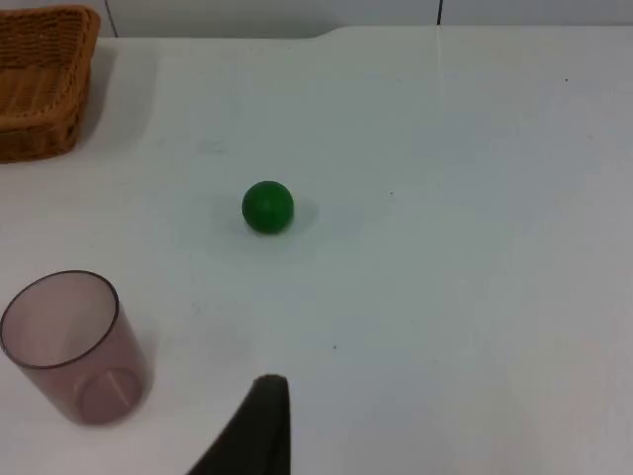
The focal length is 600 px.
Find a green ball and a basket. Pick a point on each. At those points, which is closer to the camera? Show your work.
Green ball: at (268, 207), depth ≈ 50.6 cm
Basket: at (45, 80), depth ≈ 67.8 cm
Comparison: 50.6 < 67.8
Closer to the camera: green ball
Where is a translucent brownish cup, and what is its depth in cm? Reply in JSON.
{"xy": [69, 346], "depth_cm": 41.3}
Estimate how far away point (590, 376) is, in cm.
42.4
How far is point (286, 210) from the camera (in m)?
0.511
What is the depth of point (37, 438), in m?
0.408
